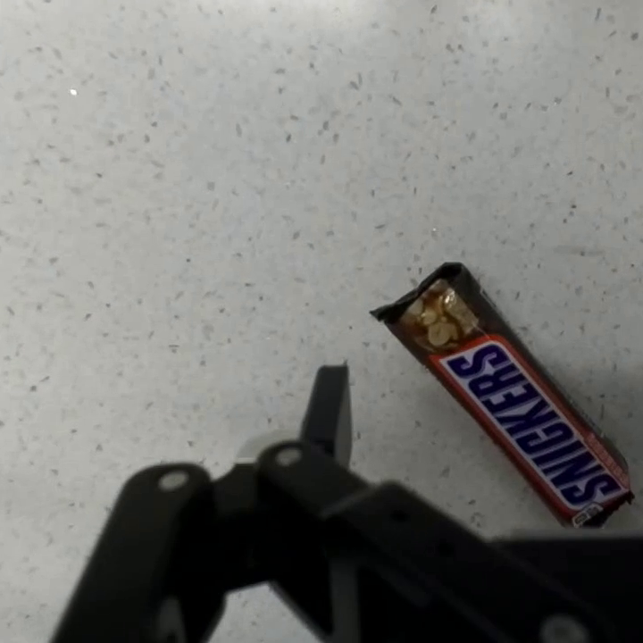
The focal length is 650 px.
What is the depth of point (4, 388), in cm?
25.0
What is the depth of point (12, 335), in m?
0.246
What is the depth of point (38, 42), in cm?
22.6
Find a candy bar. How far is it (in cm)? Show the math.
Location: (446, 322)
Edge pixels: (416, 288), (616, 506)
Span in pixels = √((616 − 416)² + (506 − 288)²) = 296 px
Real span ≈ 10.7 cm
Depth = focal length × real span / span in pixels = 650 × 10.7 / 296 = 23.5 cm
